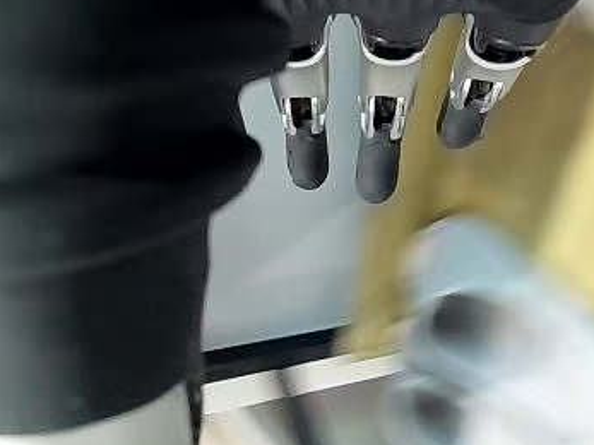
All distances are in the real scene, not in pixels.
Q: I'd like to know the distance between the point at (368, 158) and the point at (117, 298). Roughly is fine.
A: 13 cm.
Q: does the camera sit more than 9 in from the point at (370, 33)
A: No.
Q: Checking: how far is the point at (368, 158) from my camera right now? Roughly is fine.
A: 17 cm.
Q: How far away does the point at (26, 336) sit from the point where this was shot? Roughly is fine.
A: 5 cm.
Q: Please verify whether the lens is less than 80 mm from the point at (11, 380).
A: Yes.
